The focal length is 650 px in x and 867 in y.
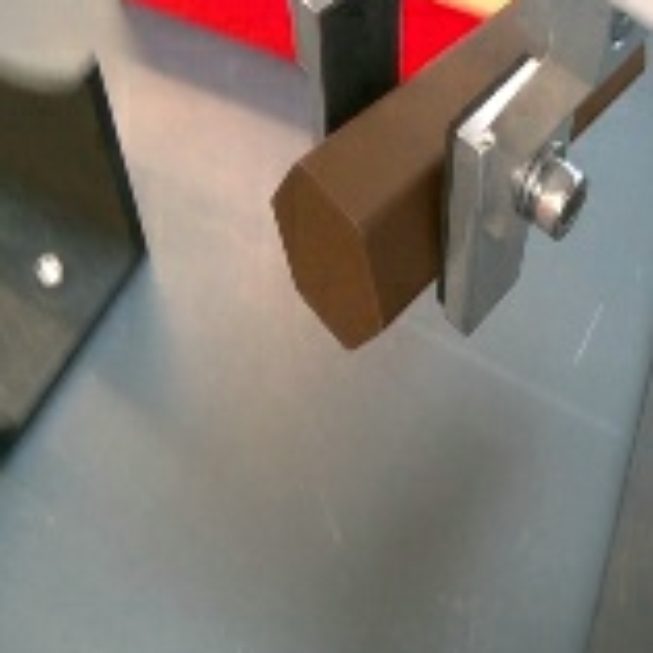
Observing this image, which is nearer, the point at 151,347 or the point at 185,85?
the point at 151,347

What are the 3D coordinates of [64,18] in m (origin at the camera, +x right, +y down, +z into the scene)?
(-0.141, -0.125, 0.367)

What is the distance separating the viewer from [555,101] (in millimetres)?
101

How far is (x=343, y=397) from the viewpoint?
0.829 ft

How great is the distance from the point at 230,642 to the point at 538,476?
0.118 meters

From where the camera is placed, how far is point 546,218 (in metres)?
0.105

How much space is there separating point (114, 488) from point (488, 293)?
0.527 ft

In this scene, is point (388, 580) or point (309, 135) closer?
point (388, 580)

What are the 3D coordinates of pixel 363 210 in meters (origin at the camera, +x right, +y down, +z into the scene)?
(0.007, -0.015, 0.115)

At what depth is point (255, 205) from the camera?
0.985 feet

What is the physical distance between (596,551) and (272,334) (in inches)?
5.45

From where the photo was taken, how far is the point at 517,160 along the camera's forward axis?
10.3cm

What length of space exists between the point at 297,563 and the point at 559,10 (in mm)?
166

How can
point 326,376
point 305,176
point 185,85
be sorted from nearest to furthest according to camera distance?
point 305,176, point 326,376, point 185,85

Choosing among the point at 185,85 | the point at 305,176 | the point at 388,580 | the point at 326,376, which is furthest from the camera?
the point at 185,85

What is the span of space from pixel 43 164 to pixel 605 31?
0.791 ft

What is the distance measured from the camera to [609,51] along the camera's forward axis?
92 mm

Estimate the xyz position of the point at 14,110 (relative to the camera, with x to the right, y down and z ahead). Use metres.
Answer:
(-0.120, -0.063, 0.263)

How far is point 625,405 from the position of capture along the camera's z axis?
0.247 meters

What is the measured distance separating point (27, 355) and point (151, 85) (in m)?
0.133

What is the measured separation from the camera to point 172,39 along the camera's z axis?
0.358 m

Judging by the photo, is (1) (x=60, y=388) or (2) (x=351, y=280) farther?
(1) (x=60, y=388)

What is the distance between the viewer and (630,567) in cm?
20.3
